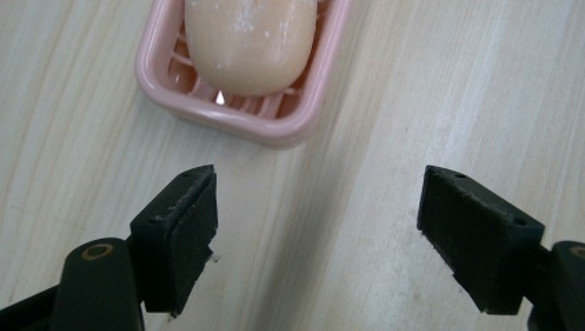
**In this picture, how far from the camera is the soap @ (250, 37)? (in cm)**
12.0cm

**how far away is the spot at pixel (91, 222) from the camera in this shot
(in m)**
0.162m

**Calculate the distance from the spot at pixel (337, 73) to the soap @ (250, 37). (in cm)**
5.9cm

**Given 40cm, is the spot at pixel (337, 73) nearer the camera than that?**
Yes

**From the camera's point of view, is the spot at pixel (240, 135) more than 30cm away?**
No

